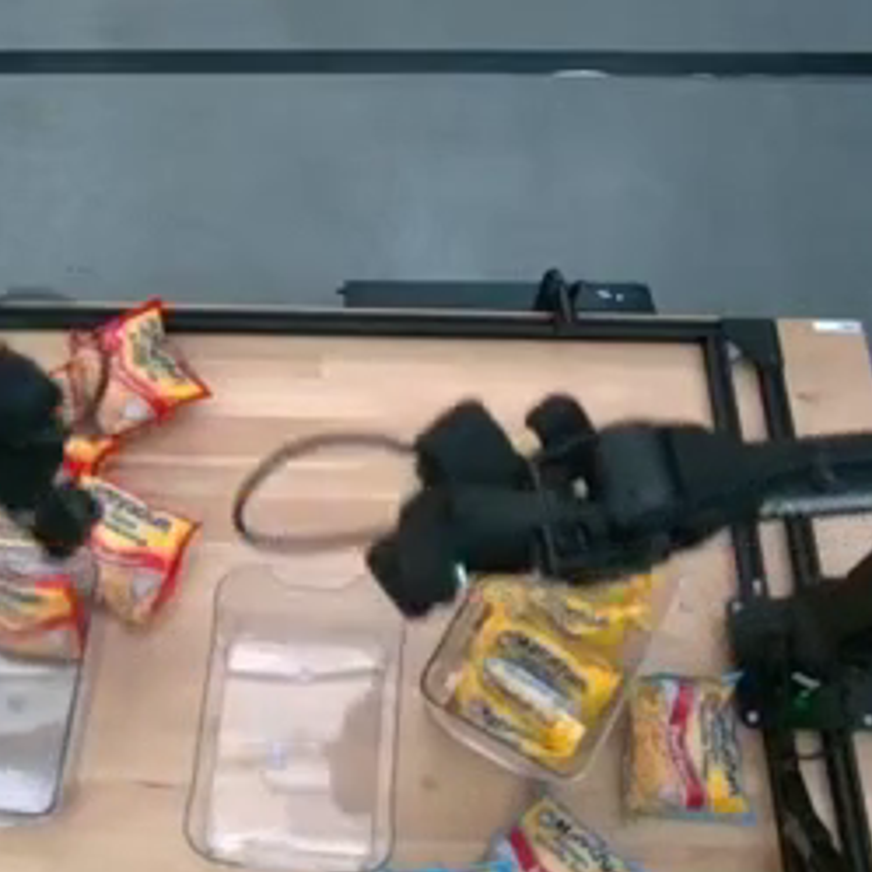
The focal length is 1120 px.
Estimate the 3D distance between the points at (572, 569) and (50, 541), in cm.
34.8
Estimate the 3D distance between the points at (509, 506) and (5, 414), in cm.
29.6
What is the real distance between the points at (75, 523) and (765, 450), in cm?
42.9
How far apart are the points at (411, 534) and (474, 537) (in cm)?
5.0
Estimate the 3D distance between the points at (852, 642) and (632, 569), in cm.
38.1
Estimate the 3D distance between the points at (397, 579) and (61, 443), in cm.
26.9
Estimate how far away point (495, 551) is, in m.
0.634
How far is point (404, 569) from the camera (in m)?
0.744
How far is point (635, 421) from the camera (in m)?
0.626
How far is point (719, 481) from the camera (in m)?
0.606
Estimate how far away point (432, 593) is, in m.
0.756
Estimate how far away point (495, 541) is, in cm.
63.2
